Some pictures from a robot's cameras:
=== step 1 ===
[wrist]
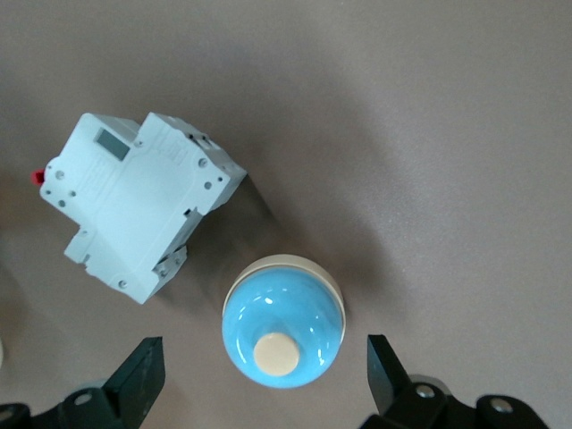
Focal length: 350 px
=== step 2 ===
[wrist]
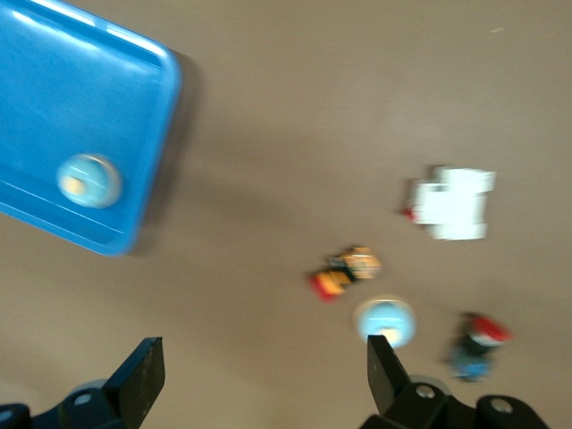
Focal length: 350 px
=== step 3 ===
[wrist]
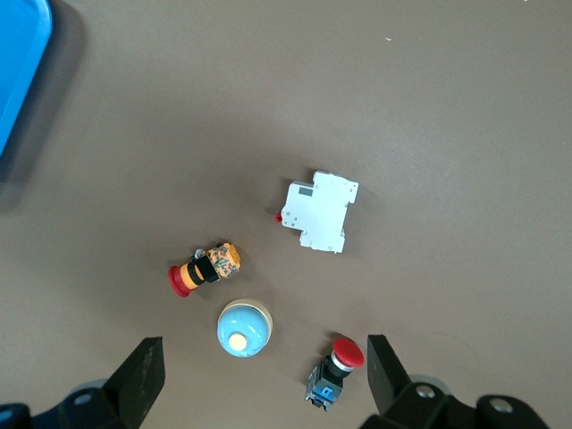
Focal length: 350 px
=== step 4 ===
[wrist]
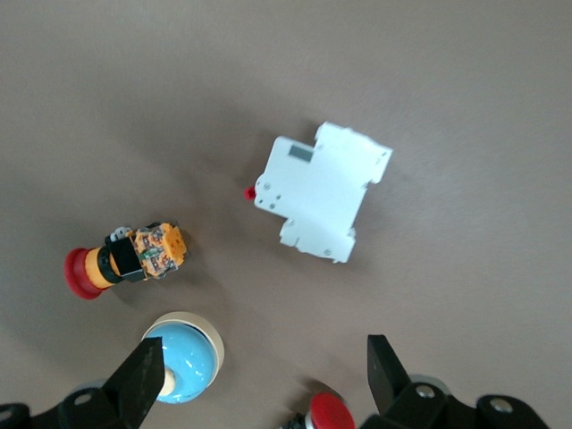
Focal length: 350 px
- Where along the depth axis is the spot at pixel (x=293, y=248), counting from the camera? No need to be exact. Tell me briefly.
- 25 cm or so.
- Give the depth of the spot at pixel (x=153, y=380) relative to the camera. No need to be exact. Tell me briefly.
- 14 cm.
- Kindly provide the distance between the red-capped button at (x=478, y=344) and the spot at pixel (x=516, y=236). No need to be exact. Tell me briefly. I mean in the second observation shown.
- roughly 13 cm
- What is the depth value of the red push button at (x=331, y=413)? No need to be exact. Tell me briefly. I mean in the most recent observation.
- 24 cm.
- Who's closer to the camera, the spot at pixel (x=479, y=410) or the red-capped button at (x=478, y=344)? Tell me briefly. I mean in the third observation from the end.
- The spot at pixel (x=479, y=410), I think.
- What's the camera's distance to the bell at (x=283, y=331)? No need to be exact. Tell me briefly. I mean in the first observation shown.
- The depth is 15 cm.
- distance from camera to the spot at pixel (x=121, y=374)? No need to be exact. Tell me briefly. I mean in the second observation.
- About 12 cm.
